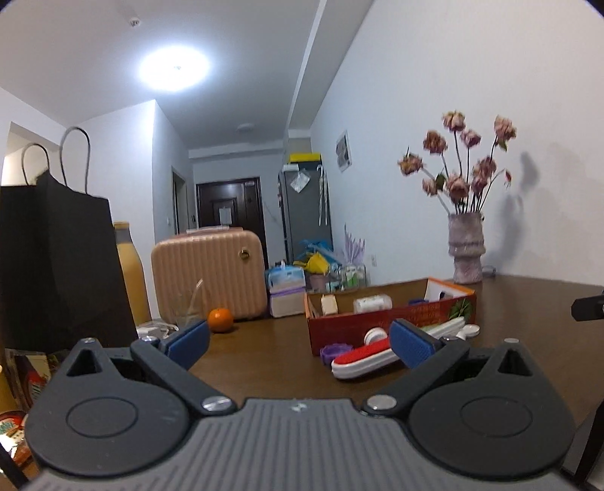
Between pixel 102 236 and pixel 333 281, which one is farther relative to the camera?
pixel 333 281

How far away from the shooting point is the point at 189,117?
3277 mm

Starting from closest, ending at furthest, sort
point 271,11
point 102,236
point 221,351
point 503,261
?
point 102,236, point 221,351, point 503,261, point 271,11

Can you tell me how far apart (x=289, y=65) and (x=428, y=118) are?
6.142 ft

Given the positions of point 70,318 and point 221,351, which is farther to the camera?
point 221,351

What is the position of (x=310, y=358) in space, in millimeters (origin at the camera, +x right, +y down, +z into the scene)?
(15, 182, 458)

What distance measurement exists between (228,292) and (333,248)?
108.82 inches

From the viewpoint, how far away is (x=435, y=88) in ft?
3.60

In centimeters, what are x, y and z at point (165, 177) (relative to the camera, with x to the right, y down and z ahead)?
(-168.0, -91.5, 310.7)

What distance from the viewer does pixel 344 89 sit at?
2303 mm

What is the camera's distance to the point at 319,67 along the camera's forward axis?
2.32 metres

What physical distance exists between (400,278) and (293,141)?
295.8cm

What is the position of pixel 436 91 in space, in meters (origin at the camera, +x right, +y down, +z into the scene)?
(0.654, -0.775, 1.089)

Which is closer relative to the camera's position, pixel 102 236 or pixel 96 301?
pixel 96 301

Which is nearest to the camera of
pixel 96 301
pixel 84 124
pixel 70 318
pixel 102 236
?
pixel 70 318

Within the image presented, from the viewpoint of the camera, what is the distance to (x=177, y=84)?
2.42 m

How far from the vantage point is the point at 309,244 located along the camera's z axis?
311.4cm

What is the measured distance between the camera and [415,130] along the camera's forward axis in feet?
4.47

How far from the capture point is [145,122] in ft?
8.51

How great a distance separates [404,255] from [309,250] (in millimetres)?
1606

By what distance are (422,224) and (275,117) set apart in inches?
119.85

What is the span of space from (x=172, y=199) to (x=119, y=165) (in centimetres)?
97.0

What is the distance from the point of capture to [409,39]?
45.60 inches
